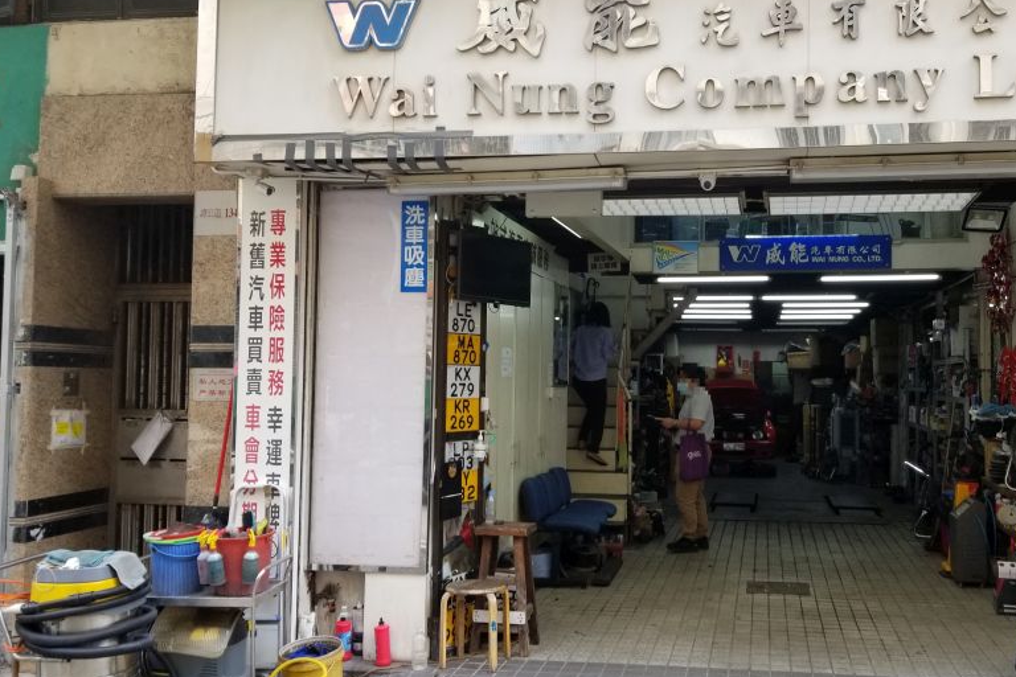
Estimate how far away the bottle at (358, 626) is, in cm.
549.0
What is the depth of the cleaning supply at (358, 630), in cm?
549.0
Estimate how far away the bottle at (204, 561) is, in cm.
500.0
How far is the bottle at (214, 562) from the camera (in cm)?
485.0
